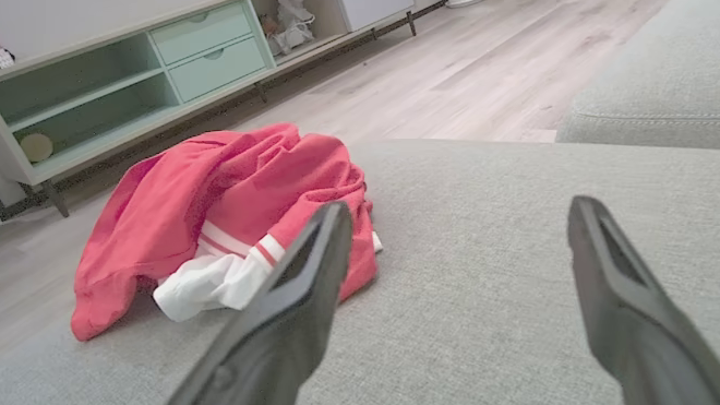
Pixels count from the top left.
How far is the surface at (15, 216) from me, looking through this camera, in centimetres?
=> 216.4
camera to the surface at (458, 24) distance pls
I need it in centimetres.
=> 293.2
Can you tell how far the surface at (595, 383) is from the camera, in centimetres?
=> 21.5
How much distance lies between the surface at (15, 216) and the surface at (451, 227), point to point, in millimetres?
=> 2217
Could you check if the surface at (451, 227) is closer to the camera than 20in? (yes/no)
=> Yes
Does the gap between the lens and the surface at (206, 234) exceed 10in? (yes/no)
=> Yes
